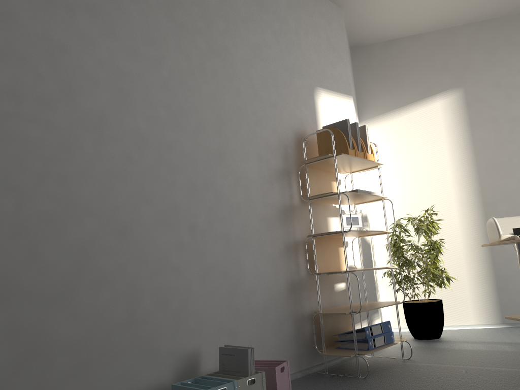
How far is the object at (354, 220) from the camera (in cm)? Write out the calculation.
Opposite edges: (342, 220), (364, 221)
Real span ~ 15.0 cm
Span in pixels = sqrt((364 - 342)**2 + (221 - 220)**2) = 22 px
Focal length ~ 450 px
Depth = focal length * real span / span in pixels = 450 * 15.0 / 22 = 306.8 cm
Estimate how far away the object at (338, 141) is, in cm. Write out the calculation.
Opposite edges: (318, 149), (354, 149)
Real span ~ 26.0 cm
Span in pixels = 354 - 318 = 36 px
Depth = focal length * real span / span in pixels = 450 * 26.0 / 36 = 325.0 cm
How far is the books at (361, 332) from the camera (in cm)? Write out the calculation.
Opposite edges: (338, 340), (391, 326)
Real span ~ 36.2 cm
Span in pixels = sqrt((391 - 338)**2 + (340 - 326)**2) = 55 px
Depth = focal length * real span / span in pixels = 450 * 36.2 / 55 = 296.2 cm
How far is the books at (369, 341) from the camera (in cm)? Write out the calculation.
Opposite edges: (338, 348), (394, 337)
Real span ~ 37.3 cm
Span in pixels = sqrt((394 - 338)**2 + (348 - 337)**2) = 57 px
Depth = focal length * real span / span in pixels = 450 * 37.3 / 57 = 294.5 cm
